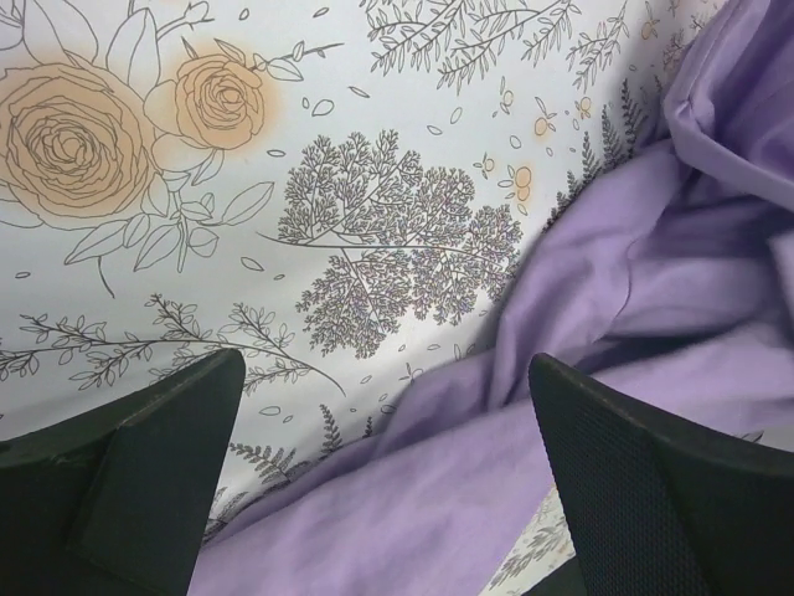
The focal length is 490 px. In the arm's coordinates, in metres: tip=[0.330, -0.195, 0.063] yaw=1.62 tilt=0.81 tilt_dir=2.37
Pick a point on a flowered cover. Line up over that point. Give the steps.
Flowered cover: pixel (310, 185)
Where the gripper would land: (310, 316)
Error right in the picture ≈ 0.002 m
Error up in the picture ≈ 0.048 m
Picture right, in the arm's axes = (cos(yaw), sin(yaw)) = (cos(1.62), sin(1.62)) = (-0.049, 0.999)
Picture up, in the arm's axes = (-sin(yaw), cos(yaw)) = (-0.999, -0.049)
Move = error right × picture right + error up × picture up = 0.002 × (-0.049, 0.999) + 0.048 × (-0.999, -0.049) = (-0.048, 0.000) m
Goal = tip + move = (0.330, -0.195) + (-0.048, 0.000) = (0.282, -0.195) m
Distance to move = √((-0.048)² + 0.000²) = 0.048 m
Lined up before the move (within 0.02 m)? 0.048 ≥ 0.02, so no
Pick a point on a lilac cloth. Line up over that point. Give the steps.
Lilac cloth: pixel (674, 247)
Where the gripper would land: (310, 316)
Error right in the picture ≈ 0.197 m
Error up in the picture ≈ 0.005 m
Picture right, in the arm's axes = (cos(yaw), sin(yaw)) = (cos(1.62), sin(1.62)) = (-0.049, 0.999)
Picture up, in the arm's axes = (-sin(yaw), cos(yaw)) = (-0.999, -0.049)
Move = error right × picture right + error up × picture up = 0.197 × (-0.049, 0.999) + 0.005 × (-0.999, -0.049) = (-0.015, 0.197) m
Goal = tip + move = (0.330, -0.195) + (-0.015, 0.197) = (0.315, 0.002) m
Distance to move = √((-0.015)² + 0.197²) = 0.198 m
Lined up before the move (within 0.02 m)? 0.198 ≥ 0.02, so no
